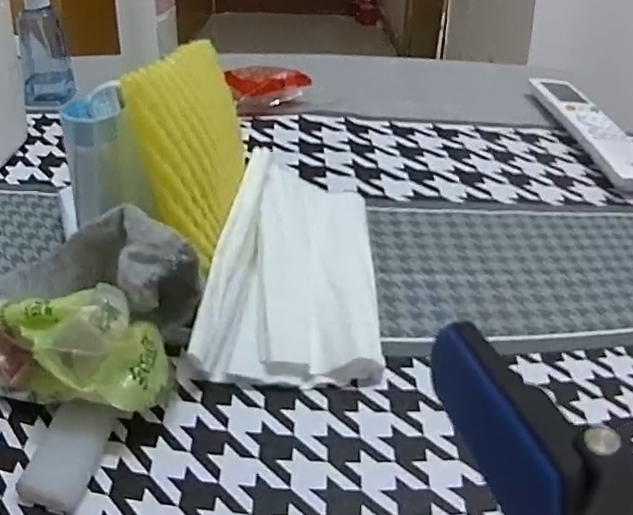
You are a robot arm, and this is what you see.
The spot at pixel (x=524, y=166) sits 37.6 centimeters from the camera.
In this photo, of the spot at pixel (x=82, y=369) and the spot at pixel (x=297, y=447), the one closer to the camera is the spot at pixel (x=82, y=369).
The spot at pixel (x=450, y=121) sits 43.0 centimeters from the camera.
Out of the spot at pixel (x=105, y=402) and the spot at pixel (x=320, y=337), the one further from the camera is the spot at pixel (x=320, y=337).
